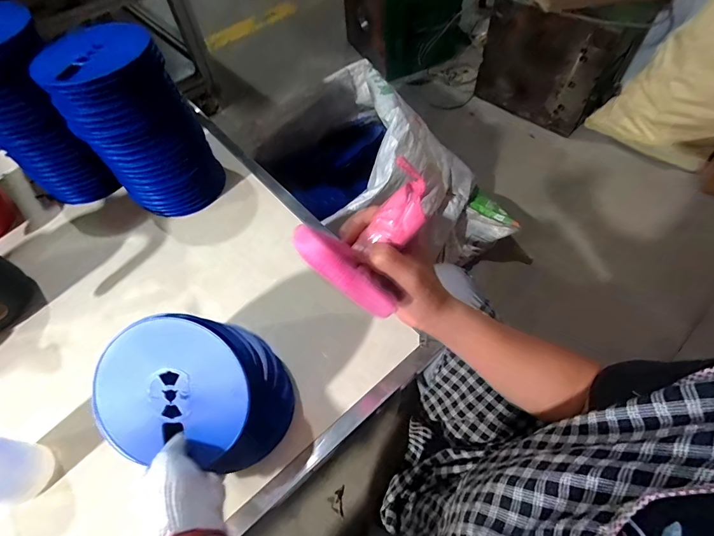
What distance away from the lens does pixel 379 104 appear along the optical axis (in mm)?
1019

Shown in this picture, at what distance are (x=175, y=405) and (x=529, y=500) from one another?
1.189 ft

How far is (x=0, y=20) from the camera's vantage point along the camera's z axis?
59.1cm

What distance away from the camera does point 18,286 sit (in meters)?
0.634

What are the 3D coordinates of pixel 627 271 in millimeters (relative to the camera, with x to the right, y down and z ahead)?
(948, 12, 1292)

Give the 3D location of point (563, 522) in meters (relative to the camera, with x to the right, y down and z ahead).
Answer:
(0.137, 0.169, 0.244)

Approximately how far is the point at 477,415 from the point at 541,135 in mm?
1294

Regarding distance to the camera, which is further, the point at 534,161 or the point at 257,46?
the point at 257,46

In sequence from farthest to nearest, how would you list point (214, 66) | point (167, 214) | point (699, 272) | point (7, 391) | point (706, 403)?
point (214, 66) > point (699, 272) > point (167, 214) > point (7, 391) > point (706, 403)

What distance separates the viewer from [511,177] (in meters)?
1.512

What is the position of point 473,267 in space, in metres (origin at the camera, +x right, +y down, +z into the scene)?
(0.380, -0.003, 1.198)

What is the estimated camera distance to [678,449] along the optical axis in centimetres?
23.5

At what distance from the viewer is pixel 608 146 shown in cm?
144.8

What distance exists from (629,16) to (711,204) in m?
0.667

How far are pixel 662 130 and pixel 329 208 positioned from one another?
118.1 centimetres

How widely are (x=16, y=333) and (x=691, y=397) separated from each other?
87.2cm

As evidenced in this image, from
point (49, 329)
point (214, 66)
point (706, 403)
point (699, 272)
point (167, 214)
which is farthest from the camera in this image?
point (214, 66)

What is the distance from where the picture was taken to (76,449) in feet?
1.662

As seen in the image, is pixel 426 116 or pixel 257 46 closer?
pixel 426 116

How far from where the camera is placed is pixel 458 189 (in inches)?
44.83

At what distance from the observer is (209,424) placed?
41.3cm

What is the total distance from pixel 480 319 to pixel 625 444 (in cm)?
15.4
